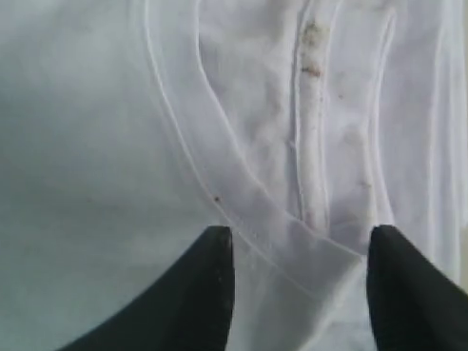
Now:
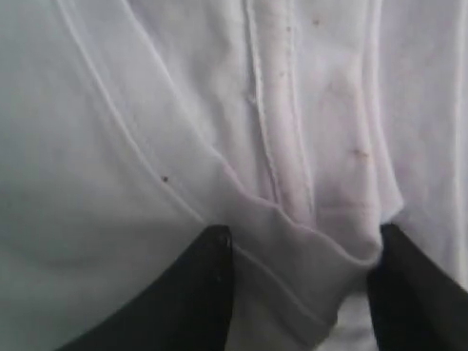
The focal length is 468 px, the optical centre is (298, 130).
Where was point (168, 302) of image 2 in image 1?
on the gripper
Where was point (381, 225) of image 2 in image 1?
moved
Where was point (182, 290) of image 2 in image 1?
on the gripper
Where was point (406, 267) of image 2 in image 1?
on the gripper
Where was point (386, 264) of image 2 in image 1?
on the gripper
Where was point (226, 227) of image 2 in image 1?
on the gripper
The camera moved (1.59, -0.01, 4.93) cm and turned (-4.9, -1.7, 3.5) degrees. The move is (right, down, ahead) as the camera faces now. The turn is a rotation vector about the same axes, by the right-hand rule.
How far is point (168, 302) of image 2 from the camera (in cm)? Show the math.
Match in image 1: it moves with the camera, so can't triangulate
Depth by eye ≈ 8.1 cm
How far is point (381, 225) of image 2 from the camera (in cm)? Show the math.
Match in image 1: it moved, so can't triangulate
Depth by eye ≈ 11.5 cm
